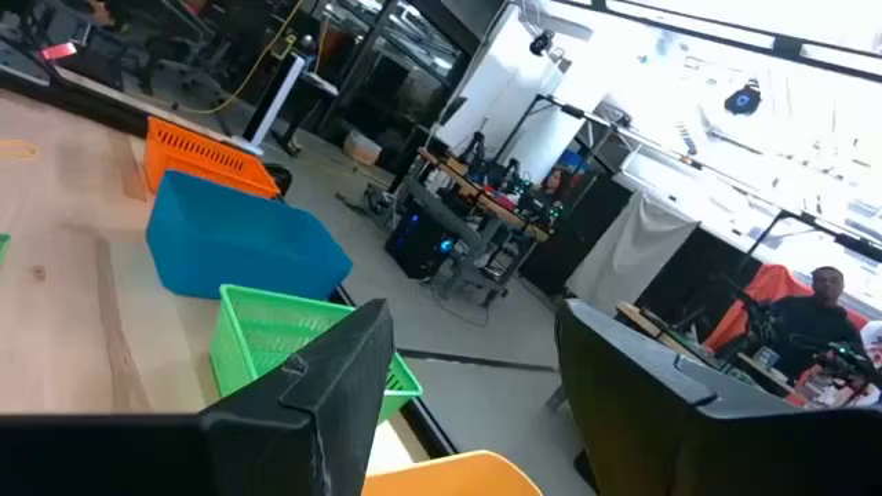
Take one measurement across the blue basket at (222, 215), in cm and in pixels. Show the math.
Actual span ≈ 18.8 cm
Edge pixels: (149, 224), (339, 282)
Apparent span = √((339 − 149)² + (282 − 224)²) = 199 px
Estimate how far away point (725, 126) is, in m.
3.991
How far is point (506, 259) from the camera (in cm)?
404.4
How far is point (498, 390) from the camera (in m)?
2.697
